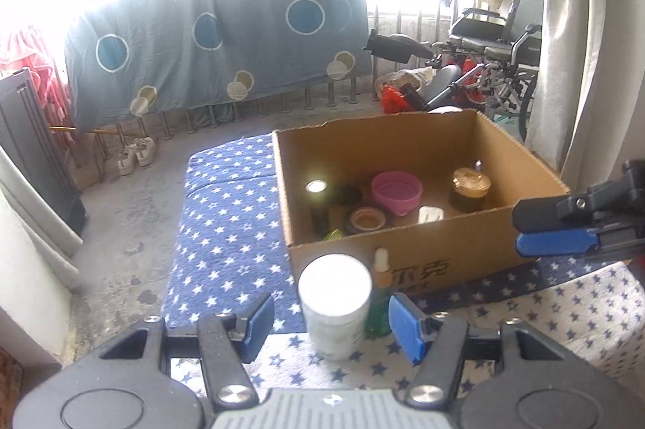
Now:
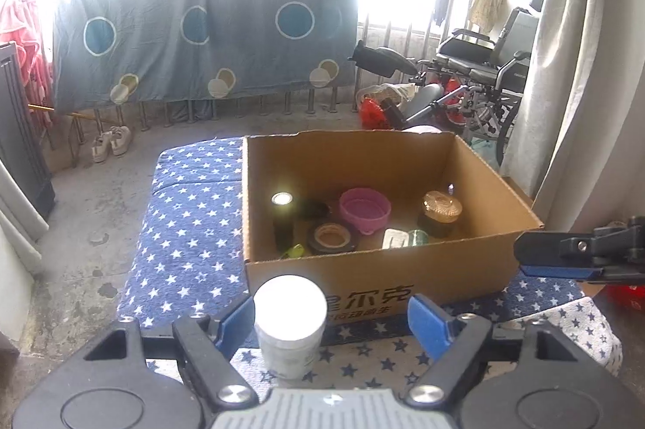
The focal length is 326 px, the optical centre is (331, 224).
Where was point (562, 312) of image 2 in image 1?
[596, 278]
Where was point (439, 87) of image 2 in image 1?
[455, 68]
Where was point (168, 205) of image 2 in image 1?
[203, 205]
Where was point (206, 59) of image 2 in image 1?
[222, 63]
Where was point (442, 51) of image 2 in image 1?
[455, 32]
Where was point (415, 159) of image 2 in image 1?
[440, 138]
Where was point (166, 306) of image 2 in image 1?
[211, 301]
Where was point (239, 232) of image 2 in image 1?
[277, 224]
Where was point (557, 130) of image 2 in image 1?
[576, 100]
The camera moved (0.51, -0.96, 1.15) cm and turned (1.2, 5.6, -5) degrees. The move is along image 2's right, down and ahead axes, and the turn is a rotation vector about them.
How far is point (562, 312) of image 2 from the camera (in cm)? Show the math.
In image 1: (596, 278)
Lens distortion: too large to triangulate
Depth ≈ 35.2 cm
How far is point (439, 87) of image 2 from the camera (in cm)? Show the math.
In image 1: (455, 68)
Lens distortion: too large to triangulate
Depth ≈ 128.6 cm
